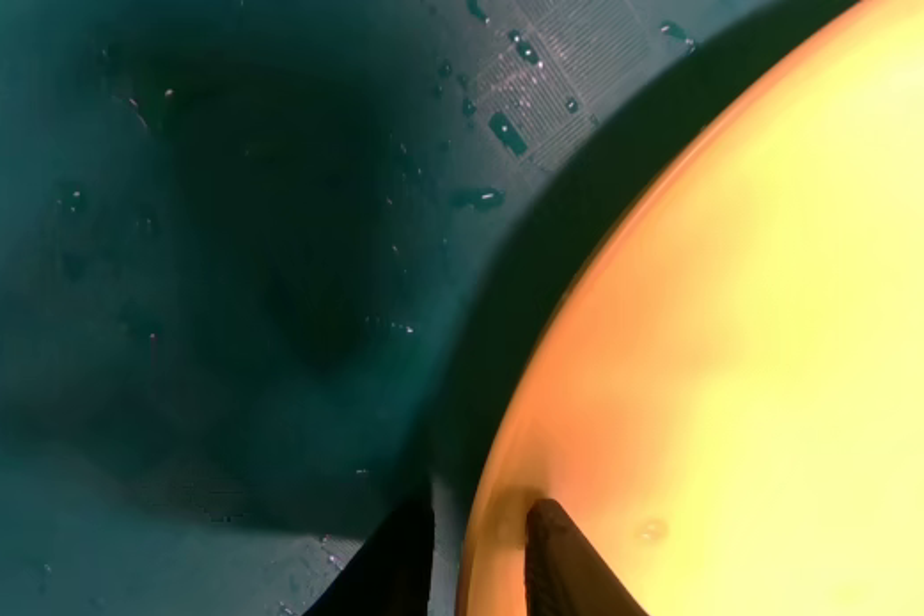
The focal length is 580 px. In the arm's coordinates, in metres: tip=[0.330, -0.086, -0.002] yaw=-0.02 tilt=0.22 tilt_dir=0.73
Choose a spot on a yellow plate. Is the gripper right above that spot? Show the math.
Yellow plate: pixel (774, 425)
Where the gripper would land: (474, 525)
Gap right in the image ≈ 0.052 m
Gap up in the image ≈ 0.015 m
Image right, in the arm's axes = (cos(yaw), sin(yaw)) = (cos(-0.02), sin(-0.02)) = (1.000, -0.020)
Image up, in the arm's axes = (-sin(yaw), cos(yaw)) = (0.020, 1.000)
Move = gap right * image right + gap up * image up = 0.052 * (1.000, -0.020) + 0.015 * (0.020, 1.000) = (0.052, 0.014) m
Target = tip + move = (0.330, -0.086) + (0.052, 0.014) = (0.382, -0.072) m
Length of the move = sqrt(0.052^2 + 0.014^2) = 0.054 m
Lined up (within 0.02 m)? 0.054 >= 0.02, so no
